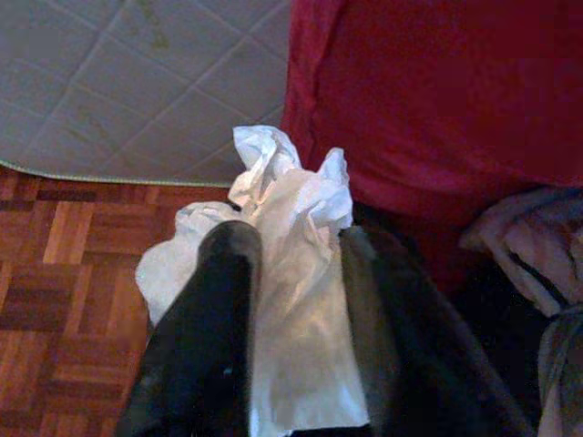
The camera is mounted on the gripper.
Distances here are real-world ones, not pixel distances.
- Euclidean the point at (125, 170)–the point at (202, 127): 9.1 inches
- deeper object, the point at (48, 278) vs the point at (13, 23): the point at (48, 278)
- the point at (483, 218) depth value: 15.8 inches
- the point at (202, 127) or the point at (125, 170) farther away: the point at (125, 170)
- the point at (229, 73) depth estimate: 16.8 inches
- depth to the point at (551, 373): 14.4 inches
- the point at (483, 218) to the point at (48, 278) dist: 28.2 inches
